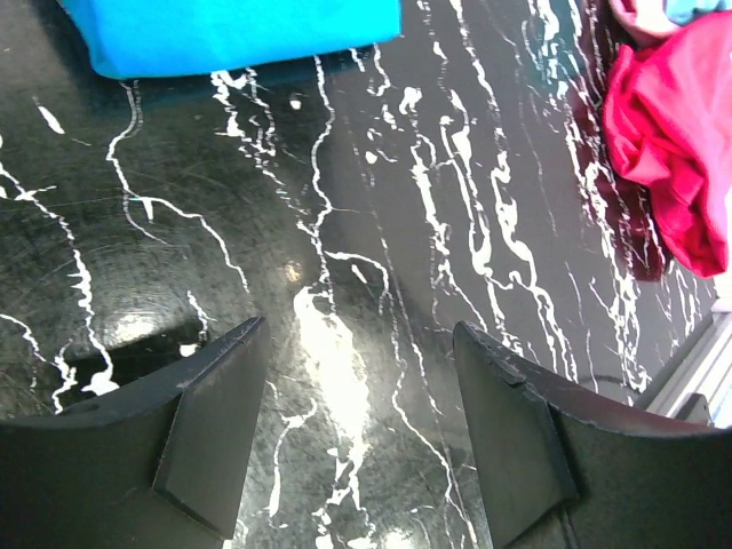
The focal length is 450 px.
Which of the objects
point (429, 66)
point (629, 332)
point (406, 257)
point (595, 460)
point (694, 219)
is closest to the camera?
point (595, 460)

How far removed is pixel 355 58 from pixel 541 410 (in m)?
0.220

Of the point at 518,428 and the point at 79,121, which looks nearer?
the point at 518,428

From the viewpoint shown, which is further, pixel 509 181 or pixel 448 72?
pixel 509 181

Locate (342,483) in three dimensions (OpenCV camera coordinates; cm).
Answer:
(-1.2, 9.7, 21.0)

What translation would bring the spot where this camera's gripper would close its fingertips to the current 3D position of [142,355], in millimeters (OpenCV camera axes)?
(-82, 9, 16)

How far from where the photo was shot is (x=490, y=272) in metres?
0.293

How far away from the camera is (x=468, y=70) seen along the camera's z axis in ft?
0.993

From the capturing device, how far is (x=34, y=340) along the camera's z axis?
14.6 cm

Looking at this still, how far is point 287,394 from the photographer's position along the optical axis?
0.198 metres

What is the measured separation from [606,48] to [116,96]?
46.4 cm

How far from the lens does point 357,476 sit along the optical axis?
21.5 cm

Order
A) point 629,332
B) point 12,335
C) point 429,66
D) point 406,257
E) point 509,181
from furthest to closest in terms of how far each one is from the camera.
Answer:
point 629,332, point 509,181, point 429,66, point 406,257, point 12,335

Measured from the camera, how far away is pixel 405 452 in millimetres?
234

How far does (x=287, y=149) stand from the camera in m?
0.211

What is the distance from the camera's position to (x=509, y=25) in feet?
1.114

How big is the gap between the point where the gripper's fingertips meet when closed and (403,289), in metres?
0.099

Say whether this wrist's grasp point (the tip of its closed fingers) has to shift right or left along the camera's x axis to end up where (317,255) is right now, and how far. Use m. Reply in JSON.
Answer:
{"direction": "left", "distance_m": 0.022}

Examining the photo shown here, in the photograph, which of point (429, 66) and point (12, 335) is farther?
point (429, 66)

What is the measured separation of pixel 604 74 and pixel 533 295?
0.266 meters

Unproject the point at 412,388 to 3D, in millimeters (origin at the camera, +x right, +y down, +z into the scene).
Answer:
(24, 59, 242)

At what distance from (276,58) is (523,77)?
0.229 meters

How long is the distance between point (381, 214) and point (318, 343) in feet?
0.259

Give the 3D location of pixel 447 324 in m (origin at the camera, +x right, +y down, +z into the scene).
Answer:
(0.047, 0.027, 0.264)

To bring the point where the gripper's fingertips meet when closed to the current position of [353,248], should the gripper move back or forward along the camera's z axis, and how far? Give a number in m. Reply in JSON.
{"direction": "forward", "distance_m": 0.079}

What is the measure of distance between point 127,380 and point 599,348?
35.2cm

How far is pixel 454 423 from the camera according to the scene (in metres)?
0.258
